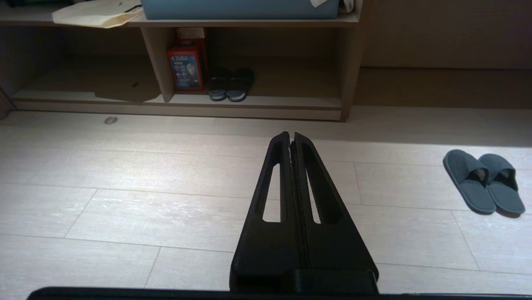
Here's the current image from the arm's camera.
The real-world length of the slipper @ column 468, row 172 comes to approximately 257 millimetres.
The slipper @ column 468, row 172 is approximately 117 millimetres in width.
